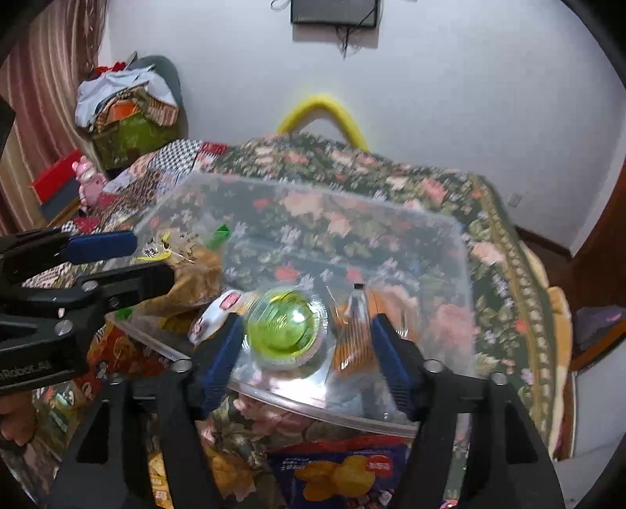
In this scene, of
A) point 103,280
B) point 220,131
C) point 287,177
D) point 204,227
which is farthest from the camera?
point 220,131

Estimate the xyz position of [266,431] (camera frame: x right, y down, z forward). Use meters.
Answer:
(-0.027, 0.117, 0.134)

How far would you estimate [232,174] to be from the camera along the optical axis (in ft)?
1.14

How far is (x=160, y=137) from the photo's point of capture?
112.7 cm

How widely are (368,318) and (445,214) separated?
278 millimetres

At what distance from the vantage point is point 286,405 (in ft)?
0.30

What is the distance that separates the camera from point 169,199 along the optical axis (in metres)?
0.19

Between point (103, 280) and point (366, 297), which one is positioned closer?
point (103, 280)

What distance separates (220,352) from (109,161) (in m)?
1.66

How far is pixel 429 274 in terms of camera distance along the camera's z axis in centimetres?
20.3

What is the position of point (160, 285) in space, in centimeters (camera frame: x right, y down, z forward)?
(-7.1, 1.3, 10.3)

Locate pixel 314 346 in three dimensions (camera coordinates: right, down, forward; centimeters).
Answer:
(0.5, 5.2, 14.1)

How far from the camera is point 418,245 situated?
192mm

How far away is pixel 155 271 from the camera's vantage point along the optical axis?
0.10 m

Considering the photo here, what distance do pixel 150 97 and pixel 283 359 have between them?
1.48m

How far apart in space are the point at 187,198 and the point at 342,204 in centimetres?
14.7

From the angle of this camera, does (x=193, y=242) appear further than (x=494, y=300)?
No

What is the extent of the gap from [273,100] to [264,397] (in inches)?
53.08

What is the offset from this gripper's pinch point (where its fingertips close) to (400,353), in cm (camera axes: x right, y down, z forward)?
(3.3, -0.2, -5.0)

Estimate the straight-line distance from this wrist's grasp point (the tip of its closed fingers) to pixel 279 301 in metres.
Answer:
0.03

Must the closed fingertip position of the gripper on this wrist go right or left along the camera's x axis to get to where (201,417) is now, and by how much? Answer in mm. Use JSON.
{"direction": "left", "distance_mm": 33}

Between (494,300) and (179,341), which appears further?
(494,300)

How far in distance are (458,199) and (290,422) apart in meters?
0.40

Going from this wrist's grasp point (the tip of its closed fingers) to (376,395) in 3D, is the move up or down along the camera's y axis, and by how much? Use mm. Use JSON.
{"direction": "down", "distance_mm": 62}

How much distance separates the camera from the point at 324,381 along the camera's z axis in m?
0.16

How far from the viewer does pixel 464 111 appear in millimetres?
836

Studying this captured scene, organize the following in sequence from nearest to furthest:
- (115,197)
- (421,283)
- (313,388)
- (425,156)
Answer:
(313,388), (421,283), (115,197), (425,156)
